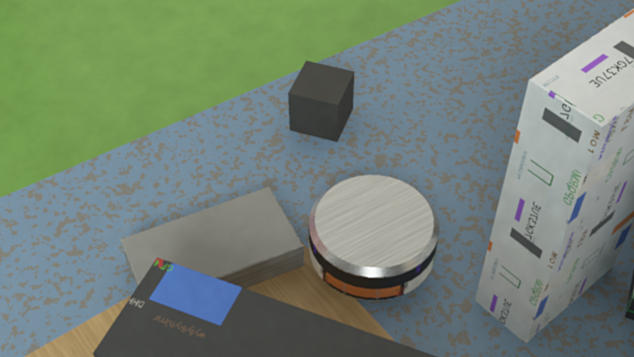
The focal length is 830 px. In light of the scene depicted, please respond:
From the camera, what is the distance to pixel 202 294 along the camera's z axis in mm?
430

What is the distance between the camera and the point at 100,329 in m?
0.527

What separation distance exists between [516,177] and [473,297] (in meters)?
0.127

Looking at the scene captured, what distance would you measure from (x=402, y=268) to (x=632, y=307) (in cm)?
14.6

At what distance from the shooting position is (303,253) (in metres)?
0.547

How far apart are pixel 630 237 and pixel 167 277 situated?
324 mm

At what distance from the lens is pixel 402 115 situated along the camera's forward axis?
0.654m

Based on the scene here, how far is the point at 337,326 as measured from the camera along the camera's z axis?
0.417 m

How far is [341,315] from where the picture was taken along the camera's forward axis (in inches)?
20.96

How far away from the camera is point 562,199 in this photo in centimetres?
42.2

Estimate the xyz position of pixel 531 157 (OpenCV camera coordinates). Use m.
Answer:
(0.109, -0.011, 0.424)

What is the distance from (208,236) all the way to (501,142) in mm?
238

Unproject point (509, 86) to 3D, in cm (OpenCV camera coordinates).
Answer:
(15.6, -7.4, 67.5)

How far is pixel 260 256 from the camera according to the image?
53.5cm

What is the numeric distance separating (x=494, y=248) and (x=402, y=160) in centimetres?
14.8

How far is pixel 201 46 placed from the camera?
194.6cm

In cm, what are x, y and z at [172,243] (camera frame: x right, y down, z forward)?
(-9.4, 4.2, 54.2)
